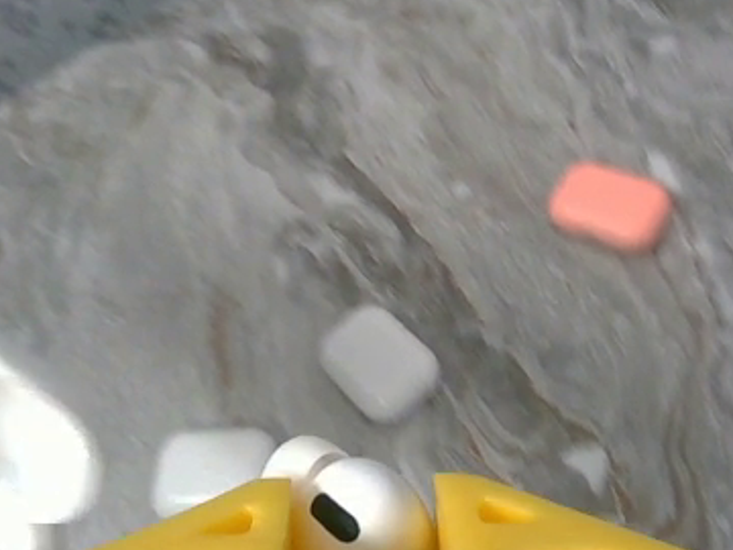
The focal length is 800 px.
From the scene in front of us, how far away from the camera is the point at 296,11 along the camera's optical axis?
624 mm

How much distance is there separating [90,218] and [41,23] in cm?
26.4

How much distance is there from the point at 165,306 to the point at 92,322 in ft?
0.153

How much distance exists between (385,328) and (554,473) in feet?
0.342

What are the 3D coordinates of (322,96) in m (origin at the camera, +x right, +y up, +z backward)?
(-0.031, 0.126, -0.551)

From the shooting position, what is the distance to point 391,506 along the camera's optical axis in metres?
0.087

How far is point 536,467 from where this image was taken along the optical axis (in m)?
0.364

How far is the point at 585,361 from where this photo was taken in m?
0.389

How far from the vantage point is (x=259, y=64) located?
591mm

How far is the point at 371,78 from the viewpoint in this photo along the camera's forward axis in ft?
1.809

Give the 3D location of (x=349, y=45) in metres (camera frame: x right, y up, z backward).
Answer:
(-0.013, 0.171, -0.581)

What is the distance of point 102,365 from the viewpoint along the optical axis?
45.3cm

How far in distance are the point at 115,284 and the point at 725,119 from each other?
1.239 ft

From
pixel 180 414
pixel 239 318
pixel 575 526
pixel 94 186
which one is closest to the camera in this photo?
pixel 575 526

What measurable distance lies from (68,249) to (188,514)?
0.470 m

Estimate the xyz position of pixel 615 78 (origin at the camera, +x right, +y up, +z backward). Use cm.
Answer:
(15.8, 12.5, -49.8)

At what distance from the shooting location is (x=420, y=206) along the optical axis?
47.1cm

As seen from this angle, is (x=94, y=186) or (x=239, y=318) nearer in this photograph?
(x=239, y=318)

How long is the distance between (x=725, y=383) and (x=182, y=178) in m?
0.353

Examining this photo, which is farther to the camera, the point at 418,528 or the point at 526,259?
the point at 526,259

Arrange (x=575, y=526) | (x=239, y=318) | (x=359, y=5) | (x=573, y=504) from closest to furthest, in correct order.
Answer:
(x=575, y=526) → (x=573, y=504) → (x=239, y=318) → (x=359, y=5)

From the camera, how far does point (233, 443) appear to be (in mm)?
383

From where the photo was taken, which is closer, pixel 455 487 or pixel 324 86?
pixel 455 487
